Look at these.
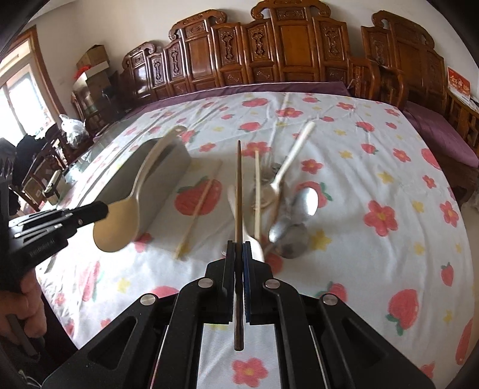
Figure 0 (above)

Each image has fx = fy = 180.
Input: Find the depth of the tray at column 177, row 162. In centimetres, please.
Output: Roughly 31.0 cm.
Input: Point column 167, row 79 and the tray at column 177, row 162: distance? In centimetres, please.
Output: I get 145.0 cm.
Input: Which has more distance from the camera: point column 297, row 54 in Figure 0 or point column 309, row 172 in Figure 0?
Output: I'd go with point column 297, row 54 in Figure 0.
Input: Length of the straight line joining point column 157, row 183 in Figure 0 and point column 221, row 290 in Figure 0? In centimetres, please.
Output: Straight line: 24.1 cm.
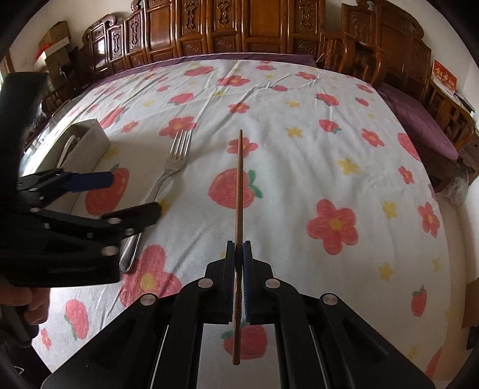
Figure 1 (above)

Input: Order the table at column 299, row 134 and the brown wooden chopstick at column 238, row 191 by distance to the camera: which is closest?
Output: the brown wooden chopstick
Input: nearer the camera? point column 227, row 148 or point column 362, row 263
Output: Point column 362, row 263 is nearer the lens.
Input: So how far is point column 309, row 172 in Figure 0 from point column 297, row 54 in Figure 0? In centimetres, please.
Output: Roughly 107.7 cm in a straight line.
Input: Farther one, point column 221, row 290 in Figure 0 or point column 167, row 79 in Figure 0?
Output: I'd go with point column 167, row 79 in Figure 0.
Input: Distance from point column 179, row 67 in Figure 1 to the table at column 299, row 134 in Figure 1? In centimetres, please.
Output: Roughly 44.9 cm.
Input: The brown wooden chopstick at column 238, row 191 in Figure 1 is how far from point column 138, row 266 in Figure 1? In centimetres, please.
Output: My estimate is 11.7 cm.
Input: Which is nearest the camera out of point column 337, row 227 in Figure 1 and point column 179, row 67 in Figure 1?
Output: The closer one is point column 337, row 227 in Figure 1.
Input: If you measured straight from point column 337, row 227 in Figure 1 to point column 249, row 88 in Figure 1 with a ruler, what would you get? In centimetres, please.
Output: I'd say 29.4 cm.
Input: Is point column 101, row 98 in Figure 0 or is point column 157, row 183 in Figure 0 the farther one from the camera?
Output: Probably point column 101, row 98 in Figure 0.
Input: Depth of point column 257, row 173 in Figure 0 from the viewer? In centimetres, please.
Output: It's roughly 27.1 cm from the lens.
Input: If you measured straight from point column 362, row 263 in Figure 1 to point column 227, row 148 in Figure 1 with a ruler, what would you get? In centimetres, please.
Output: The distance is about 19.4 cm.
